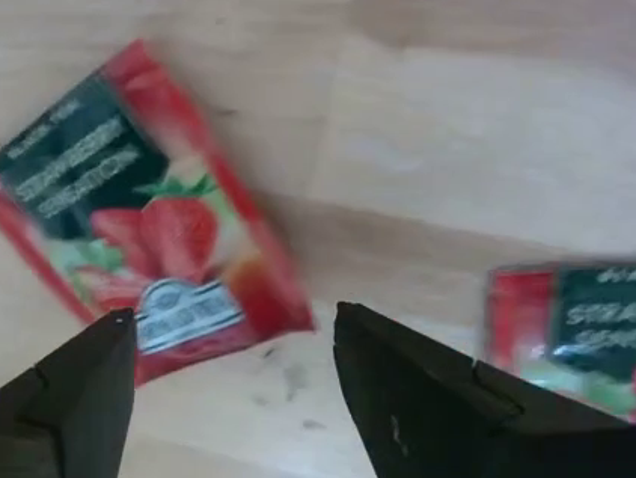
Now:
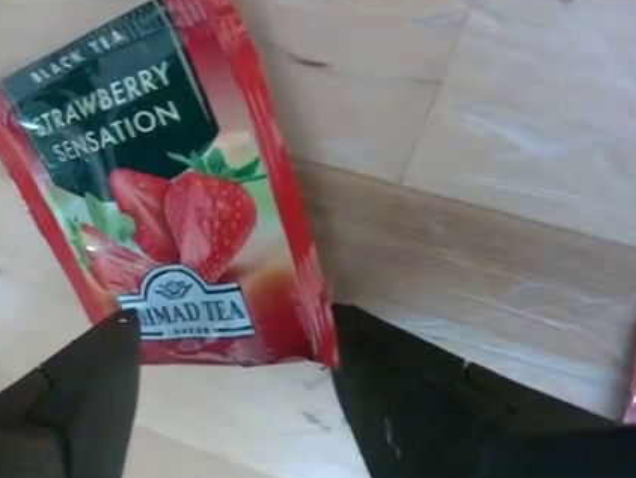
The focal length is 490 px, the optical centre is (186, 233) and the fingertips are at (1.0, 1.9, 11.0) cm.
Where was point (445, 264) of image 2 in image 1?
[346, 258]
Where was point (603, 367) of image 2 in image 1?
[472, 326]
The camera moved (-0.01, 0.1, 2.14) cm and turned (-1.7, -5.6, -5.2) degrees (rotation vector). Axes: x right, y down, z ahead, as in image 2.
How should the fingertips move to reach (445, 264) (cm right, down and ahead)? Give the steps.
In image 1: (346, 258)
Lens distortion: small
Without the rotation = (346, 258) rotated by (1.7, 5.6, 5.2) degrees = (398, 261)
Shift in x = 398 - 445 = -47 px
Pixels from centre = 398 - 186 = 212 px
Depth = (focal length * move right - pixels from centre * move ahead) / shift = (490 * (-0.01) - 212 * 2.14) / (-47) = (-4.9 - 453.68) / (-47) = -458.58 / (-47) = 9.8 cm
Right of the camera = (x - centre x) * depth / focal length = (445 - 186) * 9.8 / 490 = 5.2 cm
Down from the camera = (y - centre y) * depth / focal length = (264 - 233) * 9.8 / 490 = 0.6 cm
Offset = (right, down, depth) - fingertips = (5.2, 0.6, 9.8) - (1.0, 1.9, 11.0) = (4.2, -1.3, -1.2) cm
Between the fingers? maybe
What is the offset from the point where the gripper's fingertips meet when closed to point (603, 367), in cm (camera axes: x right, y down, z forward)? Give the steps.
In image 1: (472, 326)
Lens distortion: small
Without the rotation = (472, 326) rotated by (1.7, 5.6, 5.2) degrees = (528, 346)
Shift in x = 528 - 603 = -75 px
Pixels from centre = 528 - 186 = 342 px
Depth = (focal length * move right - pixels from centre * move ahead) / shift = (490 * (-0.01) - 342 * 2.14) / (-75) = (-4.9 - 731.88) / (-75) = -736.78 / (-75) = 9.8 cm
Right of the camera = (x - centre x) * depth / focal length = (603 - 186) * 9.8 / 490 = 8.3 cm
Down from the camera = (y - centre y) * depth / focal length = (367 - 233) * 9.8 / 490 = 2.7 cm
Offset = (right, down, depth) - fingertips = (8.3, 2.7, 9.8) - (1.0, 1.9, 11.0) = (7.3, 0.8, -1.2) cm
Between the fingers? no
